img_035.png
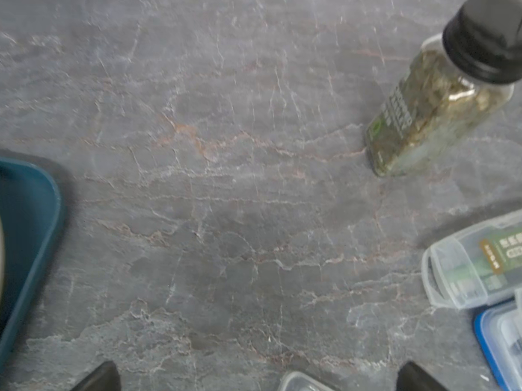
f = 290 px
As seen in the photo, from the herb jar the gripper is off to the left.
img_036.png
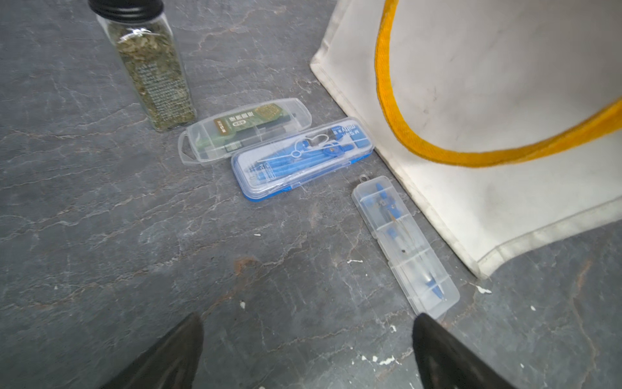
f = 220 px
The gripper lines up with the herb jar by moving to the left.
